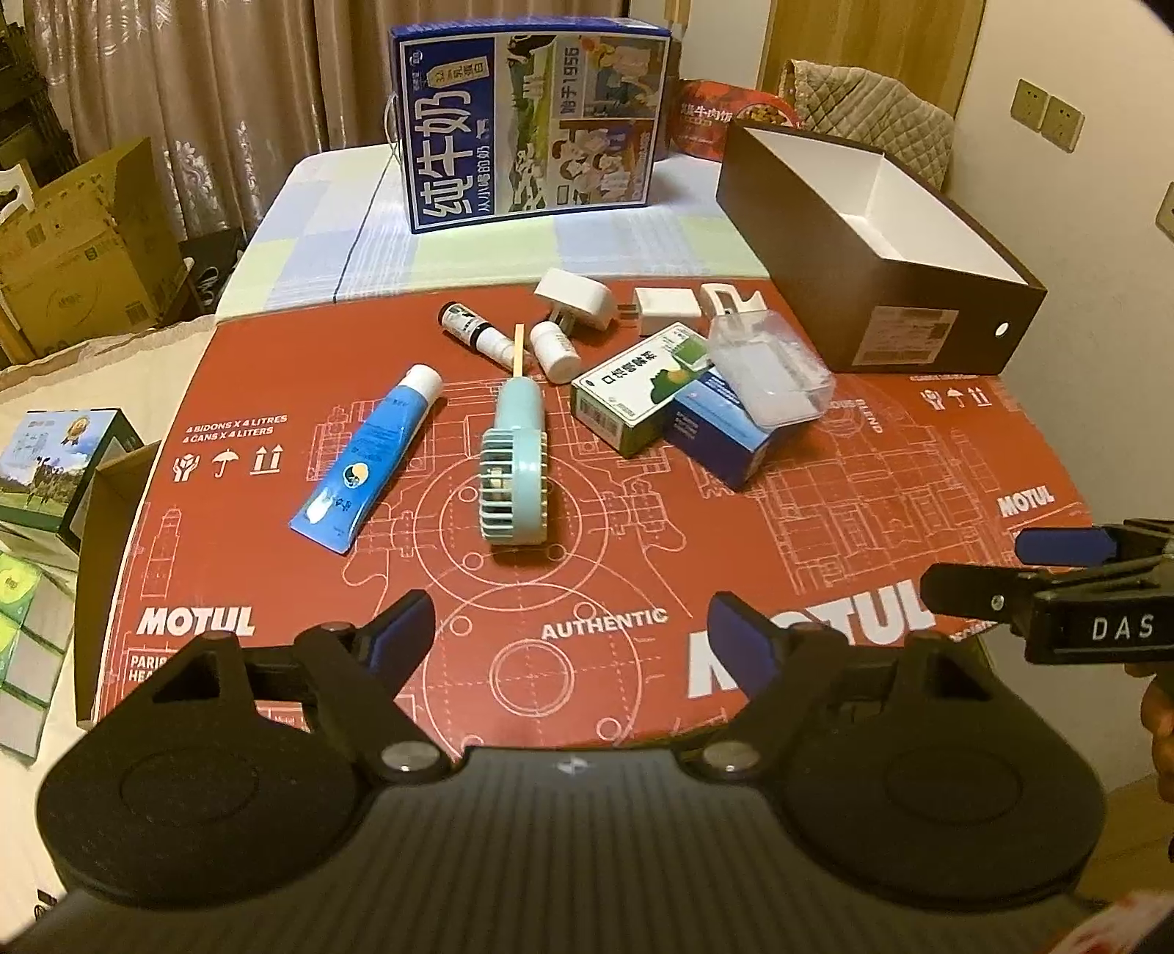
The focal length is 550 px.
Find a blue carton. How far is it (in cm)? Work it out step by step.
Location: (706, 422)
Endpoints: (681, 388), (766, 453)
Size in the image = √((766 − 681)² + (453 − 388)²) = 107 px
Real size ≈ 6.9 cm
Depth = focal length × real size / size in the image = 550 × 6.9 / 107 = 35.5 cm
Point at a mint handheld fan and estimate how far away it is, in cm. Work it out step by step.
Location: (511, 468)
Endpoints: (483, 434), (546, 434)
Size in the image = 546 − 483 = 63 px
Real size ≈ 3.3 cm
Depth = focal length × real size / size in the image = 550 × 3.3 / 63 = 28.8 cm
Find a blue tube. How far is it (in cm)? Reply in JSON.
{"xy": [332, 518], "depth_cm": 31.0}
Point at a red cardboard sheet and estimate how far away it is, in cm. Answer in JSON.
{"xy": [572, 641], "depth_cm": 27.8}
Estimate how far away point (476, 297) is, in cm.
47.0
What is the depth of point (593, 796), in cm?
5.4
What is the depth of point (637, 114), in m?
0.498
